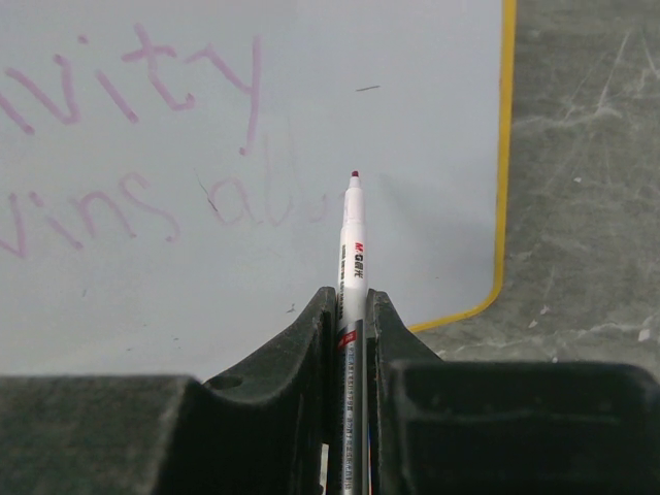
Query: In this picture, how far from the camera is the board at (402, 93)?
A) 16.2 inches B) 4.1 inches C) 8.2 inches
Result: C
Query: What distance separates point (304, 440) from the camera?
A) 1.7 inches B) 3.3 inches
Result: B
Query: Depth of the white marker at (352, 242) from the viewer?
A) 4.0 inches B) 6.3 inches
Result: B
Query: Find the distance between the white marker at (352, 242) and point (109, 285).
A) 8.7 inches B) 6.1 inches
Result: B
Query: In three-dimensional space, how far apart are point (350, 350) and the board at (402, 93)?
A) 16.5 inches B) 3.0 inches C) 9.3 inches D) 5.3 inches
Result: D
Query: What distance is point (628, 46) from the camera at?
A) 15.2 inches B) 8.7 inches C) 4.9 inches D) 26.7 inches
Result: A
Query: Distance between point (628, 46) and point (534, 224) please
A) 18.9 inches B) 12.4 inches C) 8.1 inches D) 5.3 inches
Result: C
